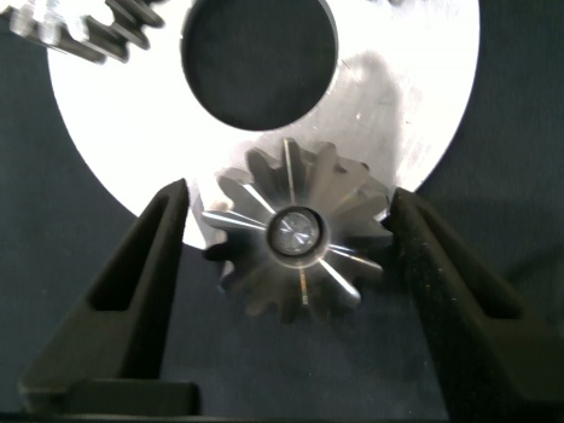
the larger gear near (x=292, y=242) camera depth: 0.106 m.
camera depth of the spot at (x=288, y=59): 0.130 m.
camera-to-spot at (x=167, y=312) distance: 0.094 m.
sensor-to-round silver plate near (x=111, y=127) distance: 0.129 m.
the larger gear near (x=292, y=242)–the spot at (x=3, y=142) distance: 0.111 m.
the spot at (x=408, y=227) range from camera: 0.109 m.
distance camera to the spot at (x=250, y=388): 0.156 m.
far object the spot at (x=162, y=212) vs the spot at (x=3, y=142): The spot at (x=3, y=142).
